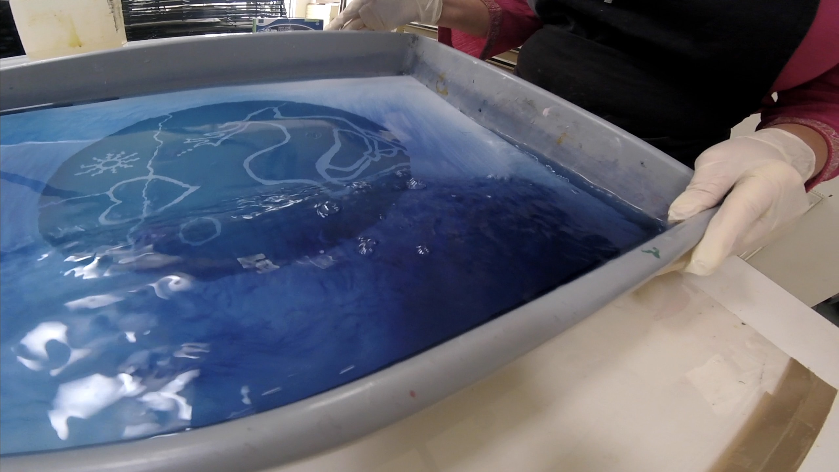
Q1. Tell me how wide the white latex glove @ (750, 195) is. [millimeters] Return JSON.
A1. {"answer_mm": 93}

